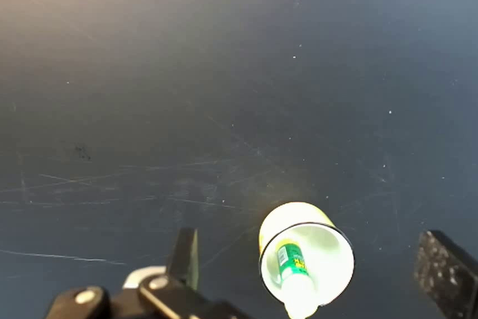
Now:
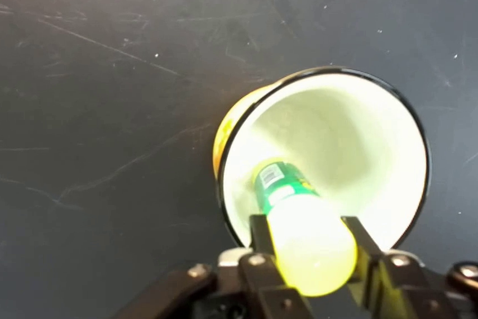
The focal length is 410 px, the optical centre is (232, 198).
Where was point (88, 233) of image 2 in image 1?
[205, 288]
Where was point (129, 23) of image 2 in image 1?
[208, 189]
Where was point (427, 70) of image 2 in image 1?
[368, 176]
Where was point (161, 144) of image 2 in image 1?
[233, 240]
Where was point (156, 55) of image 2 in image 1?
[223, 201]
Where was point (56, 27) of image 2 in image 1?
[175, 199]
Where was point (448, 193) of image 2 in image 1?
[398, 236]
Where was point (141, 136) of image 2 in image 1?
[223, 238]
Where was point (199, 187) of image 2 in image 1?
[256, 257]
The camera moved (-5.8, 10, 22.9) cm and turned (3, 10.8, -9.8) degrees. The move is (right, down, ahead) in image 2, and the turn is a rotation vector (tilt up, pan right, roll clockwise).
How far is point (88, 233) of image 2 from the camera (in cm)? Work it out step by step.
Same point in image 1: (205, 288)
Lens distortion: small
Without the rotation = (205, 288) rotated by (-3, -10.8, 9.8) degrees = (107, 301)
Parallax in y = 301 - 233 = 68 px
Pixels from centre = 301 - 198 = 103 px
Depth = (focal length * move down - pixels from centre * move ahead) / parallax = (410 * 10 - 103 * 22.9) / 68 = (4100 - 2358.7) / 68 = 1741.3 / 68 = 25.6 cm
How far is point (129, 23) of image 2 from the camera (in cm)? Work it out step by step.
Same point in image 1: (208, 189)
Lens distortion: small
Without the rotation = (208, 189) rotated by (-3, -10.8, 9.8) degrees = (129, 200)
Parallax in y = 200 - 23 = 177 px
Pixels from centre = 200 - 198 = 2 px
Depth = (focal length * move down - pixels from centre * move ahead) / parallax = (410 * 10 - 2 * 22.9) / 177 = (4100 - 45.8) / 177 = 4054.2 / 177 = 22.9 cm
